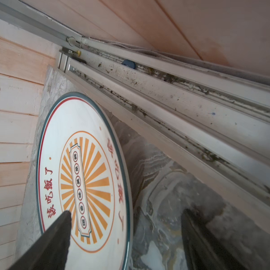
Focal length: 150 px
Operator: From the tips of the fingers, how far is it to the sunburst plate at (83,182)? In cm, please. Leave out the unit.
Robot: 9.2
